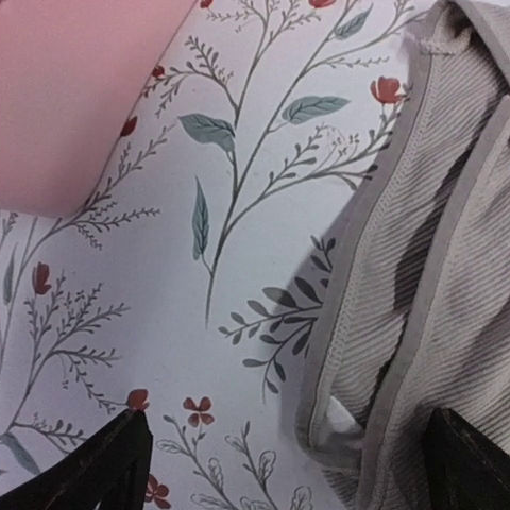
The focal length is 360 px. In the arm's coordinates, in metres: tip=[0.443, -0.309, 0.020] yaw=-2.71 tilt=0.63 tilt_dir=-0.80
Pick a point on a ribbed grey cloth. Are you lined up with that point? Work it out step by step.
Ribbed grey cloth: at (477, 300)
Going straight down, the gripper lands at: (292, 427)
Offset right in the picture ≈ 0.054 m
Offset up in the picture ≈ 0.037 m
Picture right, in the arm's axes = (cos(yaw), sin(yaw)) = (cos(-2.71), sin(-2.71)) = (-0.908, -0.418)
Picture up, in the arm's axes = (-sin(yaw), cos(yaw)) = (0.418, -0.908)
Move = offset right * picture right + offset up * picture up = 0.054 * (-0.908, -0.418) + 0.037 * (0.418, -0.908) = (-0.034, -0.056) m
New position = tip + move = (0.443, -0.309) + (-0.034, -0.056) = (0.409, -0.365) m
Distance to move = sqrt((-0.034)^2 + (-0.056)^2) = 0.066 m
Lined up (within 0.02 m)? 0.066 >= 0.02, so no
